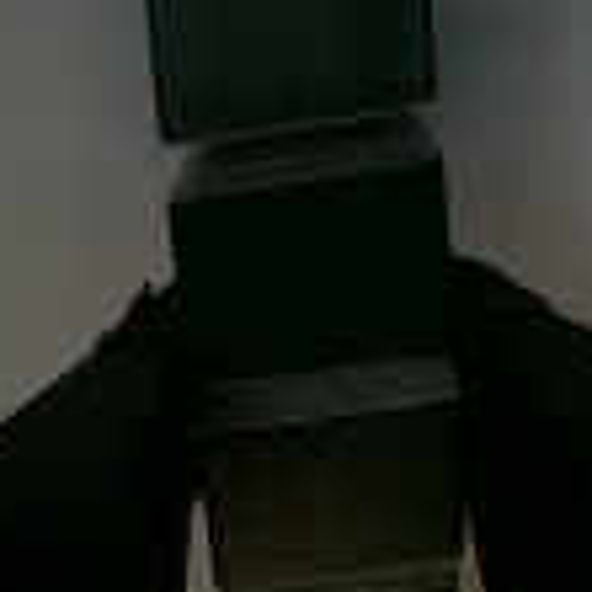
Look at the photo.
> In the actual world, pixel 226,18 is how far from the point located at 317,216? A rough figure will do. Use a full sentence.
Measured in 3D, the distance from pixel 226,18 to the point located at 317,216 is 2 cm.
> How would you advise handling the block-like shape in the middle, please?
Grip its sides gently and evenly.
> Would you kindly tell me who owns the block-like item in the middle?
Sorry, the photo can't show that.
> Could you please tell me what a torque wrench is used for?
Tightening fasteners to a set torque.
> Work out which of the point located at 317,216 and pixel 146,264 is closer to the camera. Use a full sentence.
Between the point located at 317,216 and pixel 146,264, the one that comes first in depth is the point located at 317,216.
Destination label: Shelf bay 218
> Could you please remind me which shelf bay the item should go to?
Shelf bay 218.
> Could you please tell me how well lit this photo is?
It's very dimly lit.
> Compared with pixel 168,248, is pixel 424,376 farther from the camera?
no
